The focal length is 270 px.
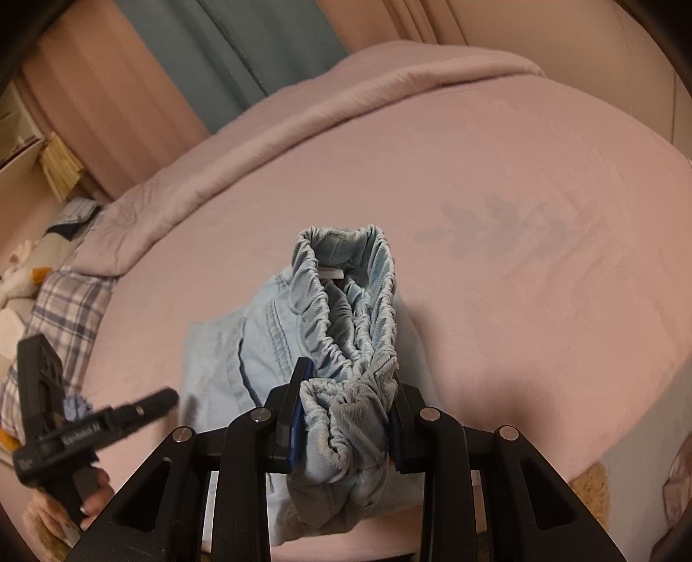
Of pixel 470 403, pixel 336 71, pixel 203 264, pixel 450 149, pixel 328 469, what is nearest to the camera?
pixel 328 469

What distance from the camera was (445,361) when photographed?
6.70 inches

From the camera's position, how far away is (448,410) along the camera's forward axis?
0.151 meters

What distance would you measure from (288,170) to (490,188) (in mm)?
389

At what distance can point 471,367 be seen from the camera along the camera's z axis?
0.526ft

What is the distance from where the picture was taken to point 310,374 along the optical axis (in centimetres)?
10.0

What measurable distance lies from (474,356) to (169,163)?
1.600 m

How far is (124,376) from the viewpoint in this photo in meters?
0.359

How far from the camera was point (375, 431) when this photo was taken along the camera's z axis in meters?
0.081

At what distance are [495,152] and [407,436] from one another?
35.2cm

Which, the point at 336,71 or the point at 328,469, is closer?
the point at 328,469

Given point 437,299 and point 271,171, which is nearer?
point 437,299

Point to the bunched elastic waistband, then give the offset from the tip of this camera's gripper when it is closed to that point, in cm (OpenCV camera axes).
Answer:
(346, 302), offset (-0.1, -3.4, -1.0)

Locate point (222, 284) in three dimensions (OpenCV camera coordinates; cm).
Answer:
(-17.3, -1.9, 34.9)

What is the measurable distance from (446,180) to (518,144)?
136 millimetres

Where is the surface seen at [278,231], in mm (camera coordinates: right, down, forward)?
(-95, -92, 361)

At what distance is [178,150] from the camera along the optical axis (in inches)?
41.92

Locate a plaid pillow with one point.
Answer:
(56, 311)

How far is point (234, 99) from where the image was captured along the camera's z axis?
956 mm
